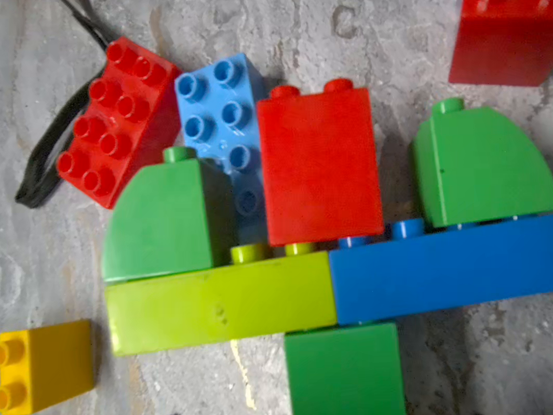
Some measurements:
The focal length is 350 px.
What distance separates point x=91, y=78 from the camera in centimeters? No need to be exact. Say it as you would aloud.
=> Twenty centimetres
Less than 20 centimetres from the camera: is that where point x=108, y=206 is? True or false?
=> True
How much distance separates the camera from point x=137, y=391 in centimeters? No need to be exact. Say it as you would aloud.
=> Sixteen centimetres
In this picture, how far from the camera is point x=219, y=257 in centimeters? No need to be exact. Say it as you would aloud.
=> Eleven centimetres
Relative to the camera, is point x=404, y=362 nearer than point x=298, y=287? True or false?
=> False
What's the z-distance of point x=304, y=319 from the camera in centimeters? No need to be exact. Say it as you would aloud.
=> Ten centimetres
